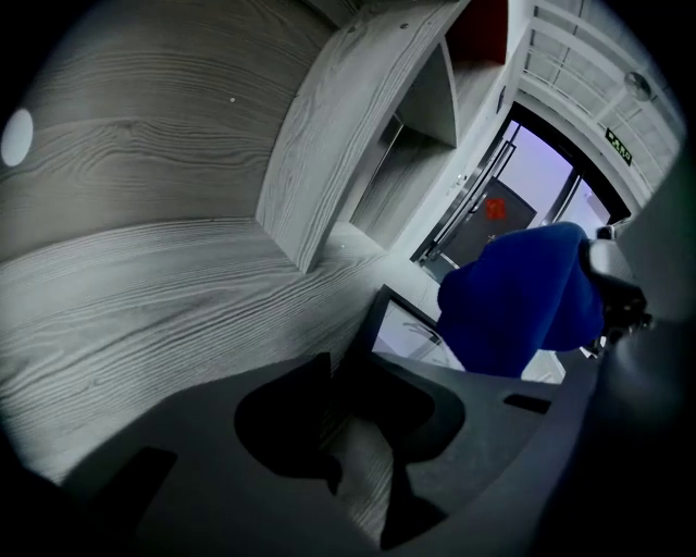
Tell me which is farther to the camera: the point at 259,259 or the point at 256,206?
the point at 256,206

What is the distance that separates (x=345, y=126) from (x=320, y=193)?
63 mm

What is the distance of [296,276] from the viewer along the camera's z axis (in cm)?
16.6

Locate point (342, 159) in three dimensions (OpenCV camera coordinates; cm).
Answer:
(-0.4, -10.0, 12.0)

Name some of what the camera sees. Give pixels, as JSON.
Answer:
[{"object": "cloth", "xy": [522, 298]}]

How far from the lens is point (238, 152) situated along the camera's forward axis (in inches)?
5.50

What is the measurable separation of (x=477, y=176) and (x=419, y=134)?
6.261 feet

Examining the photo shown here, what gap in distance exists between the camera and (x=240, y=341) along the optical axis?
93 millimetres

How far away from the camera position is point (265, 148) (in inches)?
6.21

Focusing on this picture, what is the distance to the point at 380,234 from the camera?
1.237 ft

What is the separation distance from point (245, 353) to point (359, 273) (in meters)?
0.174

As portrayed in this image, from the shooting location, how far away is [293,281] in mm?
159

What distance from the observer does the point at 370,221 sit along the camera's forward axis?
38.3 centimetres

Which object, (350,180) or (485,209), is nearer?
(350,180)

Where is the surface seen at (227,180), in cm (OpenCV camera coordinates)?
(-14.2, -11.7, 15.3)

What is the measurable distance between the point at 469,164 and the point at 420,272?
5.256 ft

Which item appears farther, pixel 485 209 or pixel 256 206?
pixel 485 209

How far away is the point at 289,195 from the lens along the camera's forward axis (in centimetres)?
16.2
